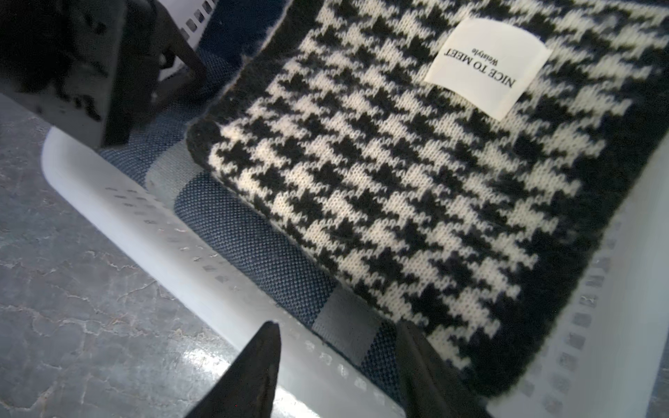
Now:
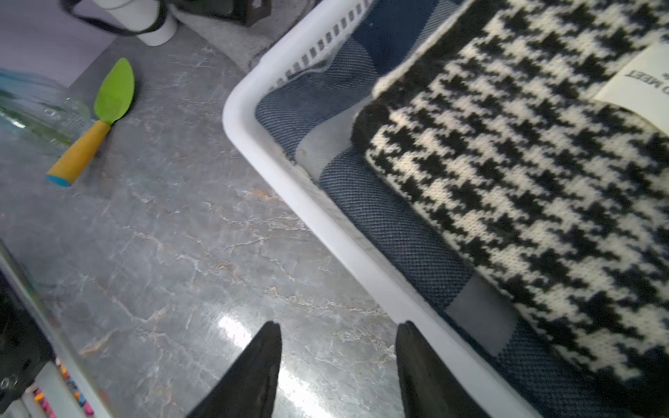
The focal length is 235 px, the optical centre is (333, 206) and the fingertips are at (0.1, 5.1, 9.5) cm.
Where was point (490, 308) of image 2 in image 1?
[353, 317]
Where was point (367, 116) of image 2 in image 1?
[195, 137]
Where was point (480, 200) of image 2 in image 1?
[321, 208]
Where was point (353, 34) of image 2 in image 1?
[203, 41]
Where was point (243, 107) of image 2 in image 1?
[67, 144]
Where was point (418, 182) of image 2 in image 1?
[263, 199]
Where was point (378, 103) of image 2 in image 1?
[204, 120]
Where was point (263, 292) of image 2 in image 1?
[168, 338]
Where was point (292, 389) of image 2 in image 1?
out of view
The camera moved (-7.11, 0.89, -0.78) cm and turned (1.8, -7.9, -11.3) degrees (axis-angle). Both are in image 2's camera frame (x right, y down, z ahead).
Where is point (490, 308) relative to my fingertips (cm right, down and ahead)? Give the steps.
Same point in image 1: (353, 317)
Lens distortion: small
Corrected for the turn = (353, 317) rotated by (-1.8, 7.9, 11.3) degrees = (363, 333)
Parallax in x = 363 - 490 = -127 px
Pixels from centre = 363 - 333 = 30 px
Depth = (focal length × move right - pixels from centre × move ahead) / parallax = (235 × (-7.11) - 30 × (-0.78)) / (-127) = (-1670.85 - (-23.4)) / (-127) = -1647.45 / (-127) = 13.0 cm
Right of the camera ≈ 8.7 cm
Down from the camera ≈ 5.3 cm
Offset = (right, down, depth) - fingertips = (8.7, 5.3, 13.0) - (0.1, 5.1, 9.5) = (8.6, 0.2, 3.5) cm
Is that point where the fingertips would close? no
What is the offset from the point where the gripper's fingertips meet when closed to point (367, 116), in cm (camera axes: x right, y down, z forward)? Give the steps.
Same point in image 1: (195, 137)
Lens distortion: small
Corrected for the turn = (195, 137) rotated by (-1.8, 7.9, 11.3) degrees = (250, 128)
Parallax in x = 250 - 367 = -117 px
Pixels from centre = 250 - 333 = -83 px
Depth = (focal length × move right - pixels from centre × move ahead) / parallax = (235 × (-7.11) - (-83) × (-0.78)) / (-117) = (-1670.85 - 64.74) / (-117) = -1735.59 / (-117) = 14.8 cm
Right of the camera ≈ 2.1 cm
Down from the camera ≈ -5.3 cm
Offset = (right, down, depth) - fingertips = (2.1, -5.3, 14.8) - (0.1, 5.1, 9.5) = (2.0, -10.4, 5.3) cm
Is that point where the fingertips would close? no
